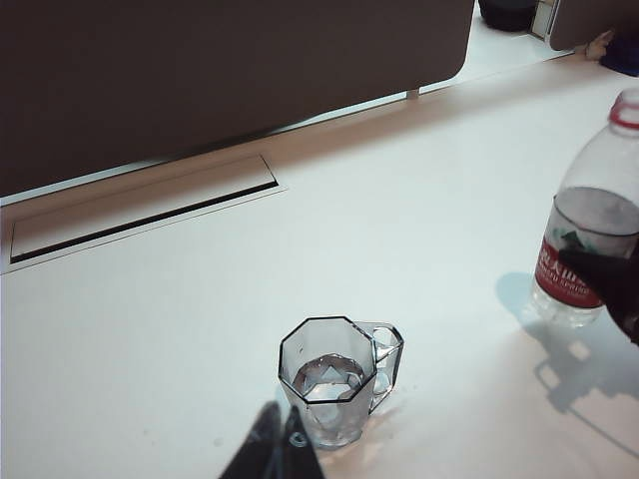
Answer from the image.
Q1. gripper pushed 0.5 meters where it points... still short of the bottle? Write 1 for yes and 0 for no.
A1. 0

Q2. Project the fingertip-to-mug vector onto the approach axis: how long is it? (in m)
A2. Looks like 0.257 meters.

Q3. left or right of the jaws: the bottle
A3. Right, as far as I can tell.

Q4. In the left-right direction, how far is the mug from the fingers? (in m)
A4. 0.016 meters right to line up with the mug.

